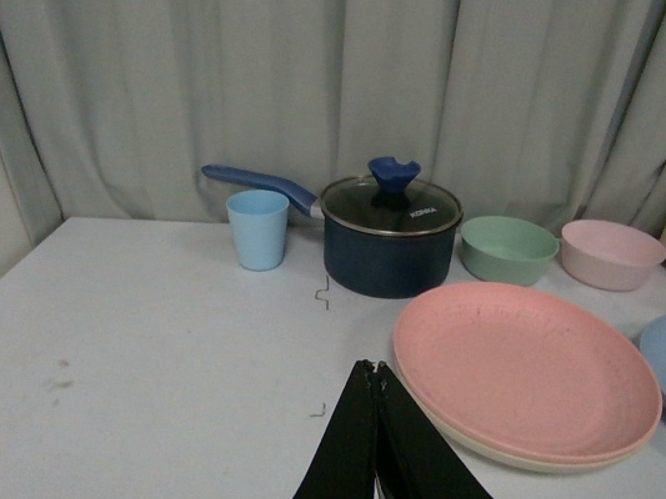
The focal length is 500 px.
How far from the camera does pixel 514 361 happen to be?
1.579ft

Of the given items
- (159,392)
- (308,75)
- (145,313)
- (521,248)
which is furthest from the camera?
(521,248)

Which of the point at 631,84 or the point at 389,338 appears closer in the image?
the point at 389,338

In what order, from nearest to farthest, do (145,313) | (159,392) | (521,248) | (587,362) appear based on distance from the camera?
(159,392)
(587,362)
(145,313)
(521,248)

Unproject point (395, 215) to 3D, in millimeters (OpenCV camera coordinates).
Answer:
(70, -38, 563)

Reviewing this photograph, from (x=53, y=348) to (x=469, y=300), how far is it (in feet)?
1.426

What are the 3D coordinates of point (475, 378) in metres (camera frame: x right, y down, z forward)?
(0.130, 0.118, 0.457)

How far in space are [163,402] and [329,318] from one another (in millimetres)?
193

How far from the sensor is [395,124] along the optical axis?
63.5 centimetres

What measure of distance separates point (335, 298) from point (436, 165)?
0.751 feet

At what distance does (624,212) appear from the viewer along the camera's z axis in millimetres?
699

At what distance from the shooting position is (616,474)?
38.2cm

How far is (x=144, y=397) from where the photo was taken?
43.6cm

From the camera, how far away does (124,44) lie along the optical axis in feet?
1.881

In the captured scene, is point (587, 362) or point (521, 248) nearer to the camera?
point (587, 362)

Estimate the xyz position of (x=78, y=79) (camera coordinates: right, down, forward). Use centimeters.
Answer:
(-31.5, -21.1, 60.5)

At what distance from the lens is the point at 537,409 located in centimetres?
42.8

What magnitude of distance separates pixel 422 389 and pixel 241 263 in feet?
0.971

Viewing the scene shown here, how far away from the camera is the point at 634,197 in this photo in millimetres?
684

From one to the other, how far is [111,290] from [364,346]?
0.307 m

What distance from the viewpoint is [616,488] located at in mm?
373

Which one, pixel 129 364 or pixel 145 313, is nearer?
pixel 129 364

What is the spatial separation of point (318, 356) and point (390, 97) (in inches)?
12.90
